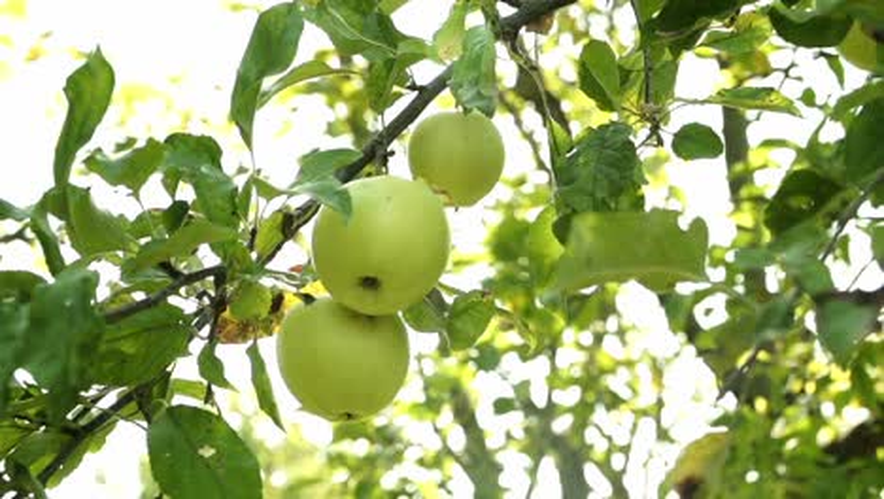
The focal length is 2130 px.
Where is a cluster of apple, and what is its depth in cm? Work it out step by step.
Pixel: (382, 267)
Edges: (306, 407), (465, 116)
Size in pixels = sqrt((465 - 306)^2 + (407 - 116)^2) = 332 px
True size ≈ 17.9 cm
Distance = focal length * true size / size in pixels = 2130 * 17.9 / 332 = 114.8 cm
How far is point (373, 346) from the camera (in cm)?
115.5
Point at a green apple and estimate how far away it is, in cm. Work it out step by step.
Pixel: (382, 244)
Edges: (333, 297), (431, 191)
Size in pixels = sqrt((431 - 333)^2 + (297 - 191)^2) = 144 px
True size ≈ 7.5 cm
Distance = focal length * true size / size in pixels = 2130 * 7.5 / 144 = 110.9 cm
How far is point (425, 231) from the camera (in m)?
1.116
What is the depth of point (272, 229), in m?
1.099
